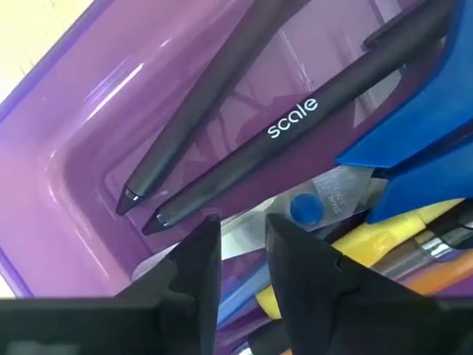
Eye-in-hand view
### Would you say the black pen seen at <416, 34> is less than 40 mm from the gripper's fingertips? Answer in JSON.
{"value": false}

